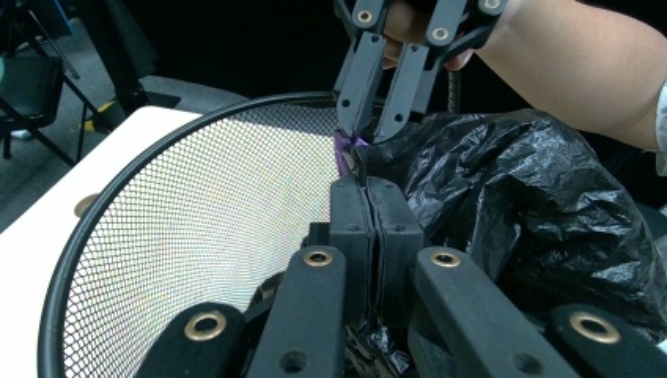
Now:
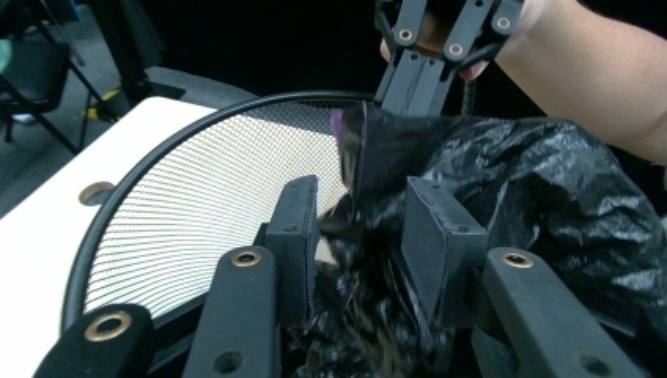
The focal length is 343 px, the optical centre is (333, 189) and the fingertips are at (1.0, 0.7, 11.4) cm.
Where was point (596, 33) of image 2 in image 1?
[579, 21]
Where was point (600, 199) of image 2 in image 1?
[577, 195]
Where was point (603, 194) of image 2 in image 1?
[580, 190]
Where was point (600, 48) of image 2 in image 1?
[583, 35]
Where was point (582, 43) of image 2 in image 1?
[566, 31]
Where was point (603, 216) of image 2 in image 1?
[581, 211]
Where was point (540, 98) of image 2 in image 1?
[525, 91]
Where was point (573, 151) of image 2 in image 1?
[549, 149]
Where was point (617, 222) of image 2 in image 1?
[595, 217]
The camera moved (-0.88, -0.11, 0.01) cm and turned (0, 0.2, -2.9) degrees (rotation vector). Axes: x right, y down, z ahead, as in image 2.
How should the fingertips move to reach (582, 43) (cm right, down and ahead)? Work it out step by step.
In image 1: (566, 31)
Lens distortion: small, but the shift is too small to rely on once the turn is undone
Estimated depth ≈ 25.0 cm
Right of the camera ≈ 18.4 cm
Down from the camera ≈ -10.8 cm
Offset = (right, down, depth) - fingertips = (18.4, -10.8, 25.0) - (1.0, 0.7, 11.4) = (17.4, -11.5, 13.6) cm
Between the fingers? no
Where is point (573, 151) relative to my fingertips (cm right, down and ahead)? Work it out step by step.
In image 1: (549, 149)
Lens distortion: small
Corrected for the turn = (549, 149) rotated by (0, -0.2, 2.9) degrees = (549, 160)
Parallax in x = 549 - 573 = -24 px
Pixels from centre = 549 - 333 = 216 px
Depth = (focal length * move right - pixels from centre * move ahead) / parallax = (343 * (-0.88) - 216 * 0.01) / (-24) = (-301.84 - 2.16) / (-24) = -304 / (-24) = 12.7 cm
Right of the camera = (x - centre x) * depth / focal length = (573 - 333) * 12.7 / 343 = 8.9 cm
Down from the camera = (y - centre y) * depth / focal length = (151 - 189) * 12.7 / 343 = -1.4 cm
Offset = (right, down, depth) - fingertips = (8.9, -1.4, 12.7) - (1.0, 0.7, 11.4) = (7.9, -2.1, 1.3) cm
Between the fingers? no
